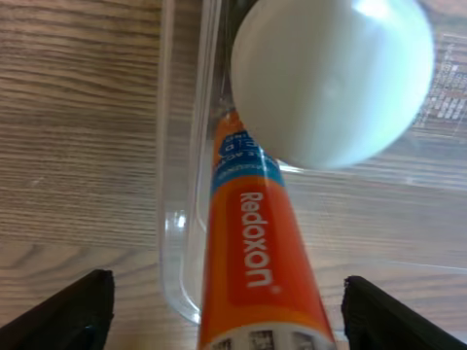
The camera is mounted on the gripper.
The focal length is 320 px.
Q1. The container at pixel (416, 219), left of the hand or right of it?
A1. right

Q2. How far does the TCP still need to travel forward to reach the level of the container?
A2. 9.6 cm

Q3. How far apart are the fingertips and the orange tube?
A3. 4.2 cm

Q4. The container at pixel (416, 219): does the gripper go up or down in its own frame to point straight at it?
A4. down

